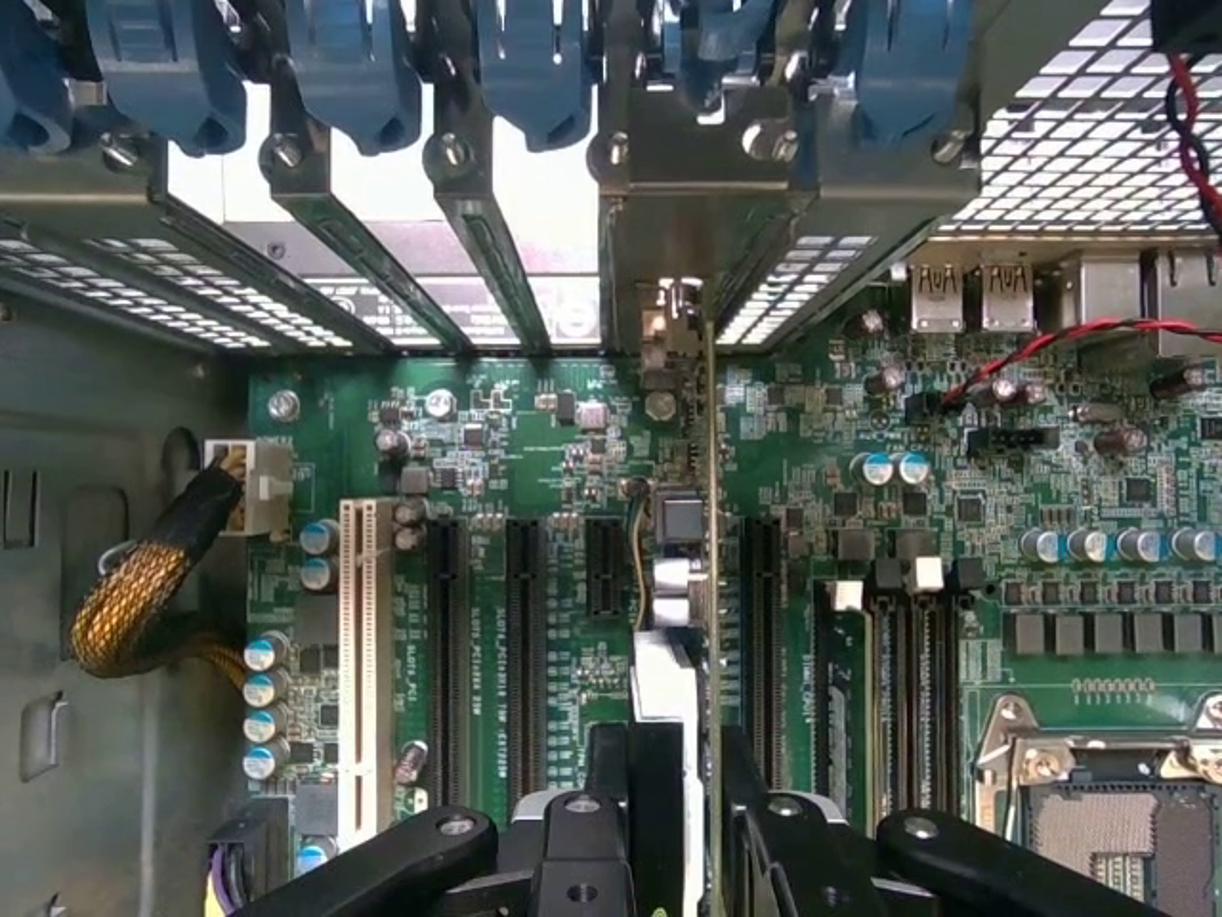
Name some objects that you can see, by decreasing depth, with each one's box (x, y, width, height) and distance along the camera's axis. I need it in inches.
green motherboard: [248, 332, 974, 585], 7.9 in
red wire: [941, 319, 281, 88], 6.4 in
blue plastic clip: [663, 0, 110, 113], 3.4 in
red wire: [1167, 53, 55, 163], 3.3 in
blue plastic clip: [475, 0, 117, 151], 3.2 in
blue plastic clip: [284, 0, 138, 157], 3.1 in
blue plastic clip: [838, 0, 136, 145], 3.1 in
blue plastic clip: [86, 0, 160, 155], 3.1 in

